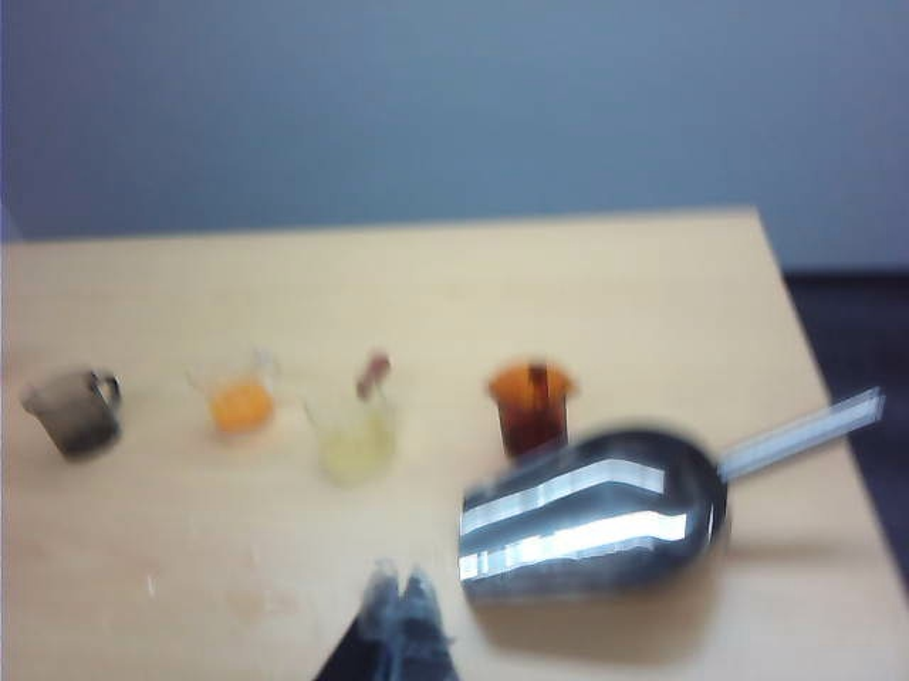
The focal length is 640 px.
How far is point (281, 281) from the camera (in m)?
0.829
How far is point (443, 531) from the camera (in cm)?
45.3
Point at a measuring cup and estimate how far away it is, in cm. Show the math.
Location: (78, 412)
Opposite edges: (45, 429), (120, 391)
Size in the image = sqrt((120 - 45)^2 + (429 - 391)^2) = 84 px
Actual size: about 7.8 cm
Distance from the camera = focal length * actual size / size in the image = 640 * 7.8 / 84 = 59.4 cm
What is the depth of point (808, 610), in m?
0.368
